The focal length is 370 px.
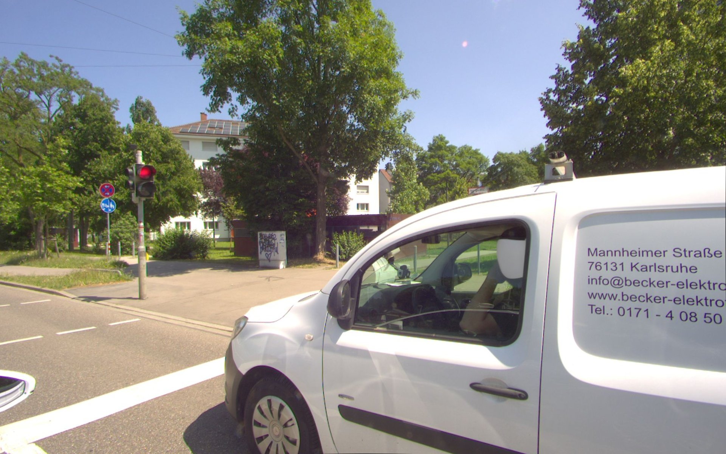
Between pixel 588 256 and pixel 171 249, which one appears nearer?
pixel 588 256

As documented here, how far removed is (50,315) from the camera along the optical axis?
23.5 ft

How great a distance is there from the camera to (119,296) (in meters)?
9.02

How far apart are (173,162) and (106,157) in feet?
29.7

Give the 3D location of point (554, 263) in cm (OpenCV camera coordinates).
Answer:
(75, 11, 146)

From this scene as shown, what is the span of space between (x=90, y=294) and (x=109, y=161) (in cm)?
2759

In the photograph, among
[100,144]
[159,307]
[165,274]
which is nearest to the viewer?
[159,307]

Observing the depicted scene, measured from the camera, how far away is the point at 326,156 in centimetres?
1535

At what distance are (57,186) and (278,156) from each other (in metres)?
10.7

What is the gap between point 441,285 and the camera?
3.33m

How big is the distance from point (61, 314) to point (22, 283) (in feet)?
19.6

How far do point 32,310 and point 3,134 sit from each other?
2495 cm

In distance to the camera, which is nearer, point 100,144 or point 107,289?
point 107,289

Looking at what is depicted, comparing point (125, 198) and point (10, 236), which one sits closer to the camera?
point (125, 198)

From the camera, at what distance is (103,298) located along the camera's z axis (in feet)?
29.1

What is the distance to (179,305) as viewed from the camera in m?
7.85

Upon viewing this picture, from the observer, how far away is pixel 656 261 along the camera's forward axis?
4.58 feet

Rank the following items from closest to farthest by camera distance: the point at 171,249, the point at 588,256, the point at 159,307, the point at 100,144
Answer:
the point at 588,256 < the point at 159,307 < the point at 171,249 < the point at 100,144

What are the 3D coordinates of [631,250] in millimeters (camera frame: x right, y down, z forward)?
(1038, 61, 1436)

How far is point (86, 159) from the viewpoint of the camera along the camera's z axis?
3523cm

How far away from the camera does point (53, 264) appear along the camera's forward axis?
1657cm

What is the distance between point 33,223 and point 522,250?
1797 inches

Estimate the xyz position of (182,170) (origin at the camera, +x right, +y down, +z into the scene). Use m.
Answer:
(-14.85, -4.97, 30.40)
